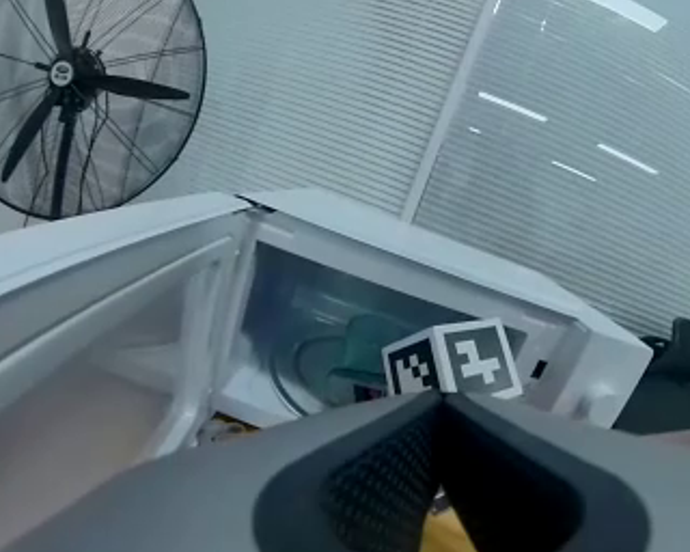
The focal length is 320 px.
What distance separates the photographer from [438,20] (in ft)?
2.451

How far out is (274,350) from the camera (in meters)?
0.454

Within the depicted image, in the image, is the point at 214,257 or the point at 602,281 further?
the point at 602,281

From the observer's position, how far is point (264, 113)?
968 mm

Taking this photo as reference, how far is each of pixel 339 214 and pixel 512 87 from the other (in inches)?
28.28

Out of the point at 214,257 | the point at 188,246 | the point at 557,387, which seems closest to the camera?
the point at 188,246

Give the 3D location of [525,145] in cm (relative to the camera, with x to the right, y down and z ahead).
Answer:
(47.9, -35.7, 74.3)

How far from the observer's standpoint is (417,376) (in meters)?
0.244

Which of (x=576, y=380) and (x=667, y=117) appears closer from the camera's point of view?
(x=576, y=380)

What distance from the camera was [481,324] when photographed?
245 mm

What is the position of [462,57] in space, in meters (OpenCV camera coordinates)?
(0.302, -0.618, 0.746)

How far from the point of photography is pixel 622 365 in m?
0.252

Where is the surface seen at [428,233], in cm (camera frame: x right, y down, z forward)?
(12.8, -6.6, 49.5)

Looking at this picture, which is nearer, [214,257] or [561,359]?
[214,257]

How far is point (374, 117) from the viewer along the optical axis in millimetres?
869

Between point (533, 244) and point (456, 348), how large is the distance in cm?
72.3

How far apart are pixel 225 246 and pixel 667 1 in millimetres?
1367

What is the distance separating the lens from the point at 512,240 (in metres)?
0.810

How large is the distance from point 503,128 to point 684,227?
0.657m

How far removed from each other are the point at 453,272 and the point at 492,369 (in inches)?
3.83

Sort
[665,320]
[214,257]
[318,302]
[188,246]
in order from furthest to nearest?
1. [665,320]
2. [318,302]
3. [214,257]
4. [188,246]

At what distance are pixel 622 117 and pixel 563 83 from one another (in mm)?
204

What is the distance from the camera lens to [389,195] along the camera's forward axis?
2.965ft
